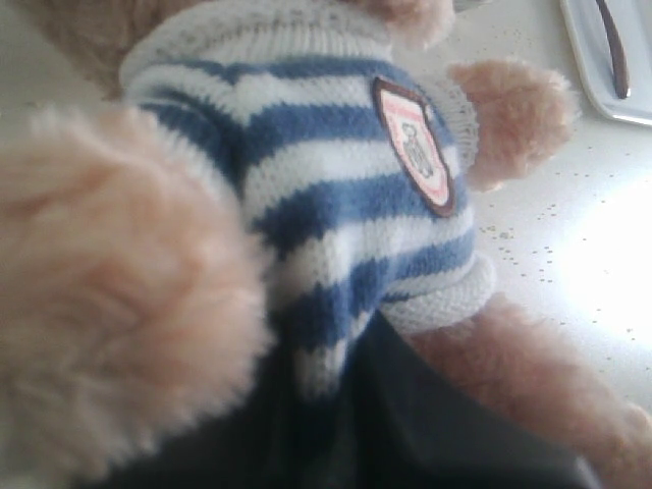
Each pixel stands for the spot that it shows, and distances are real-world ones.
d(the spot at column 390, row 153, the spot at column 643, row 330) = 0.361 m.
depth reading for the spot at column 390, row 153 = 0.100 m.
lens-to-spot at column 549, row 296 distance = 0.323 m.
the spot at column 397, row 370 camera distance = 0.079 m.
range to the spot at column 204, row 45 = 0.099 m.
